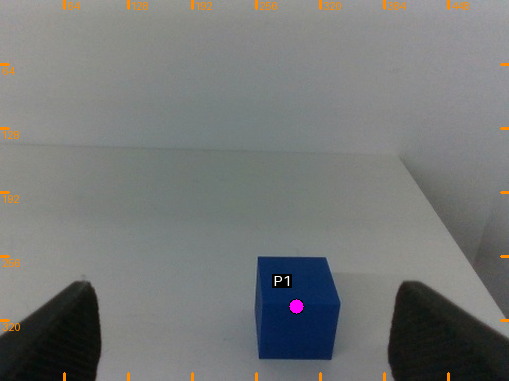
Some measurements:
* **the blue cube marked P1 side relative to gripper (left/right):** right
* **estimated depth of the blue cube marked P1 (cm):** 30.3
